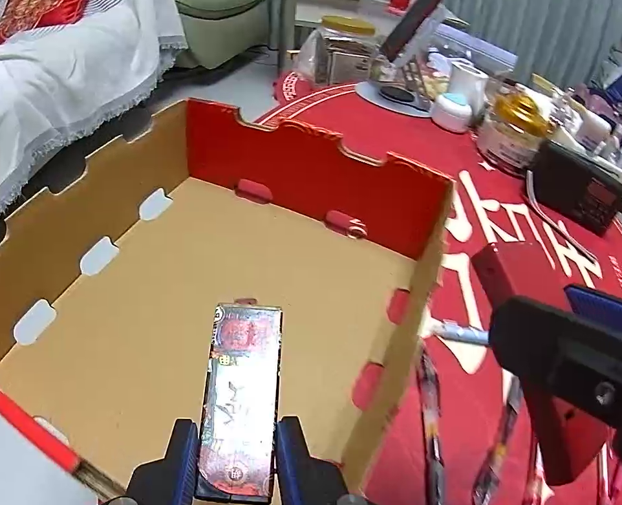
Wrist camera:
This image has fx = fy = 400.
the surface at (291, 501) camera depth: 7.6 centimetres.
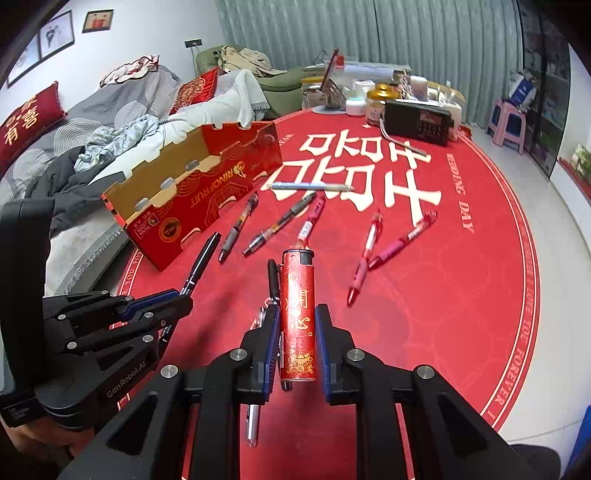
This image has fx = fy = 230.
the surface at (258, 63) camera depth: 163.3 centimetres.
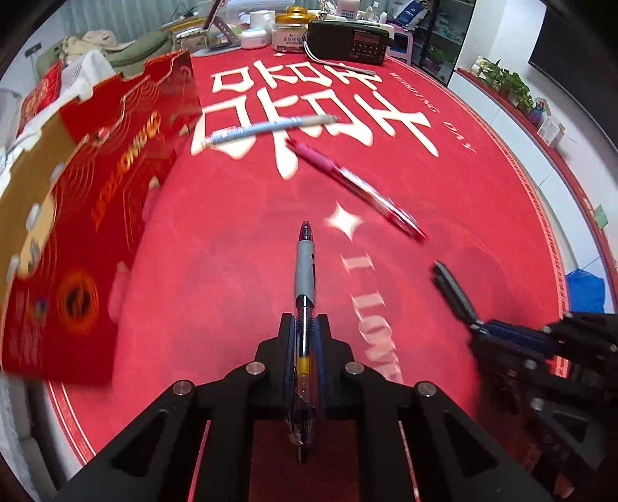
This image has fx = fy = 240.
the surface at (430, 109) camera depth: 26.1 centimetres.
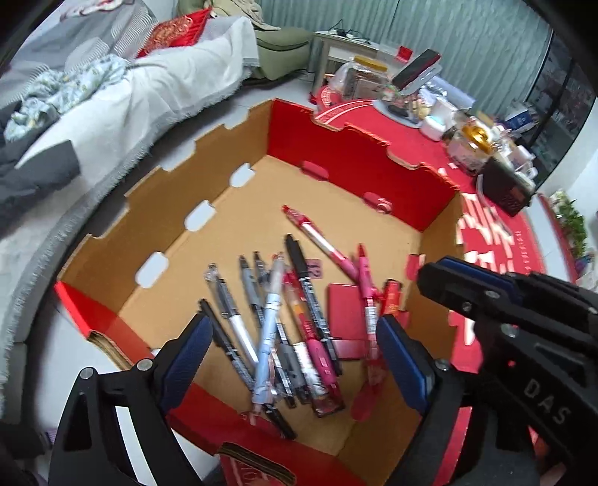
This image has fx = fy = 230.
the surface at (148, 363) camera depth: 6.5 centimetres.
